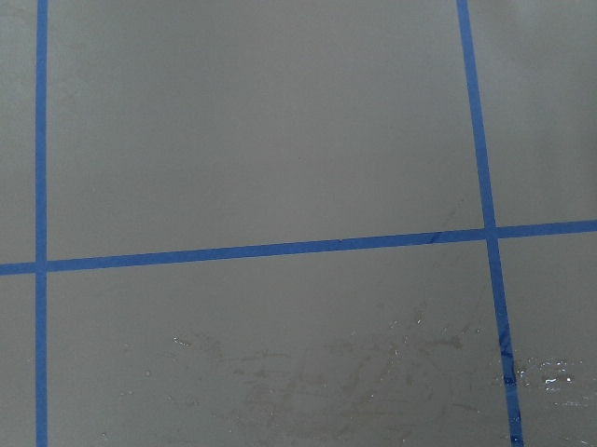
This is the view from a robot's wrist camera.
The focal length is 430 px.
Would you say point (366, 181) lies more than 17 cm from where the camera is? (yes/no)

yes

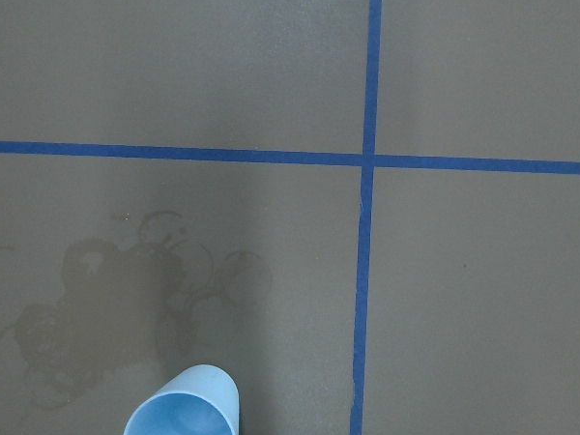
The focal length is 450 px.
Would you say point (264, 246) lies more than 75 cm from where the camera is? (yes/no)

no

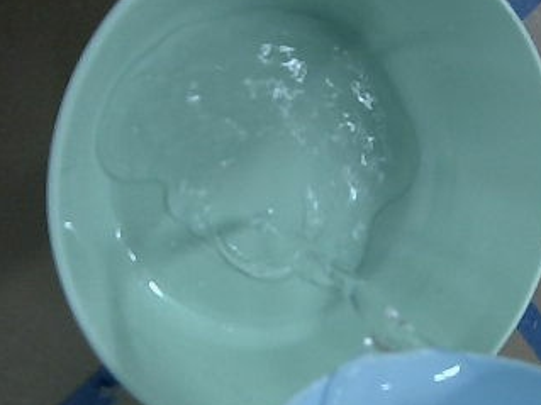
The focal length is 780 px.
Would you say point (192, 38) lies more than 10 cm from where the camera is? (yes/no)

yes

